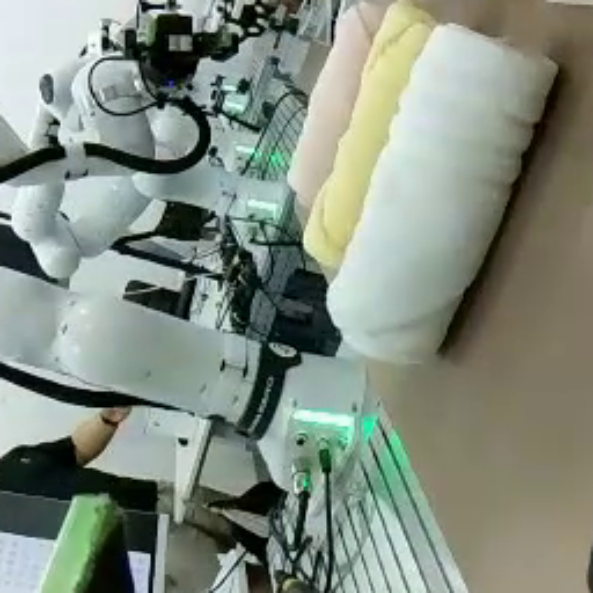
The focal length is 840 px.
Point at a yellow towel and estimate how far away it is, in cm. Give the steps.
Pixel: (397, 28)
Edges: (316, 257), (415, 5)
Apparent size = √((415 - 316)² + (257 - 5)²) = 271 px
Physical size ≈ 21.4 cm
Distance from the camera = focal length · physical size / apparent size = 840 · 21.4 / 271 = 66.3 cm
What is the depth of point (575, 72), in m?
0.48
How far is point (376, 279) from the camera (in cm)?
50.5
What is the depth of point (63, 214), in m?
1.99
